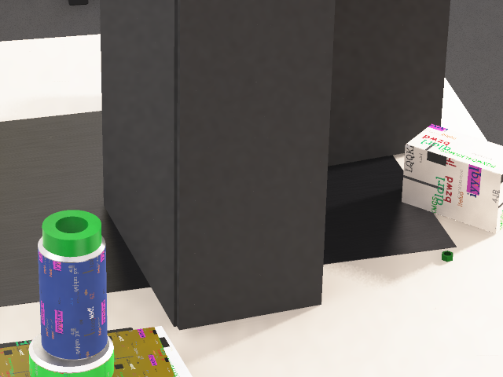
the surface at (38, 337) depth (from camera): 7 ft
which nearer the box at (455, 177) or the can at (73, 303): the can
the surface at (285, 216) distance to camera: 7 ft
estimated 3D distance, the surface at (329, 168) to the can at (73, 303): 2 ft
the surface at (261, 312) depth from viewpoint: 7 ft
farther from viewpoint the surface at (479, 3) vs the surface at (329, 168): the surface at (479, 3)
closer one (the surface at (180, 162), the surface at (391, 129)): the surface at (180, 162)
